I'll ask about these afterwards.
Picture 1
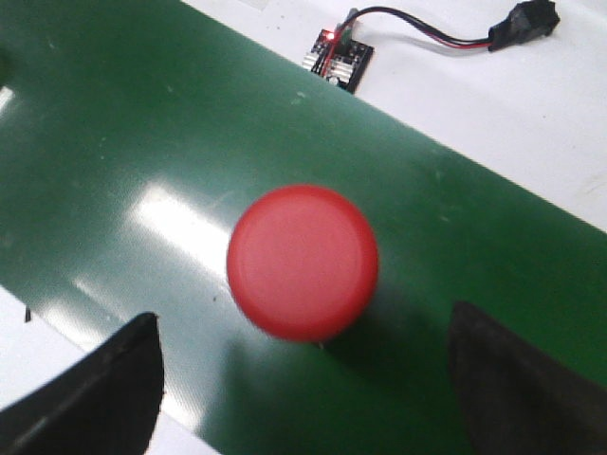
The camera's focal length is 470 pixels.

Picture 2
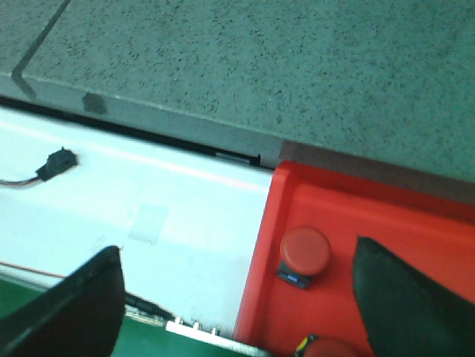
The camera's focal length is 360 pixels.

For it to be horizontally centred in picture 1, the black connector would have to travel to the left.
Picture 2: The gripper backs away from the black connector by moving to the right.
